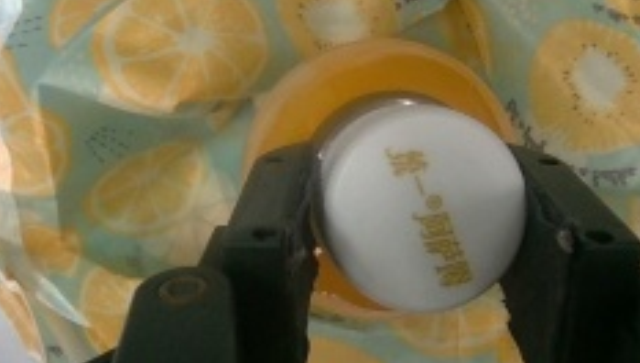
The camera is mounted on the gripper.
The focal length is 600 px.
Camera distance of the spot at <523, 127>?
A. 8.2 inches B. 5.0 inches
A
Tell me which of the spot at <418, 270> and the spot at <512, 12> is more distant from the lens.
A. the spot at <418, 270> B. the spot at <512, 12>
B
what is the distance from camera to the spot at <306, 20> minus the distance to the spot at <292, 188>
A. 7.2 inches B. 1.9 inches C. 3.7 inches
C
